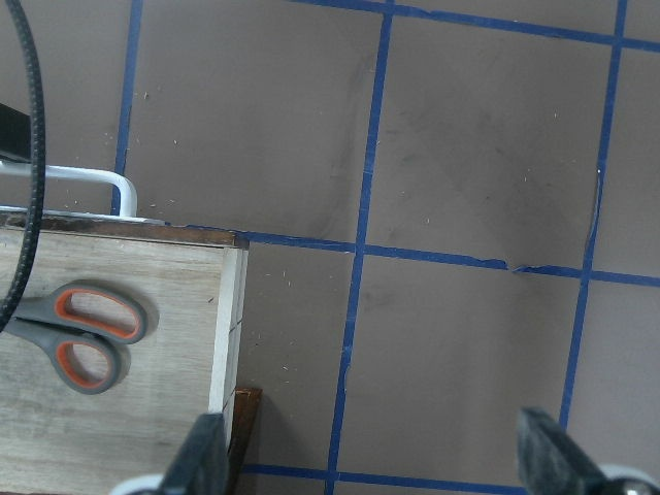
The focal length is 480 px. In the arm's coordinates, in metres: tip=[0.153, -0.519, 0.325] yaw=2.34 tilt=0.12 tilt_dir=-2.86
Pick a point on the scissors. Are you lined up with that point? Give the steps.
Scissors: pixel (46, 320)
Going straight down, the gripper lands at: (329, 306)
Gap right in the picture: about -0.212 m
Gap up in the picture: about 0.010 m (measured parallel to the ground, though from here the point appears below the landing spot)
Picture right, in the arm's axes = (cos(yaw), sin(yaw)) = (cos(2.34), sin(2.34)) = (-0.696, 0.718)
Picture up, in the arm's axes = (-sin(yaw), cos(yaw)) = (-0.718, -0.696)
Move = gap right * picture right + gap up * picture up = -0.212 * (-0.696, 0.718) + 0.010 * (-0.718, -0.696) = (0.140, -0.159) m
New position = tip + move = (0.153, -0.519) + (0.140, -0.159) = (0.293, -0.678) m
Distance to move = sqrt(0.140^2 + (-0.159)^2) = 0.212 m
Lined up (within 0.02 m)? 0.212 >= 0.02, so no
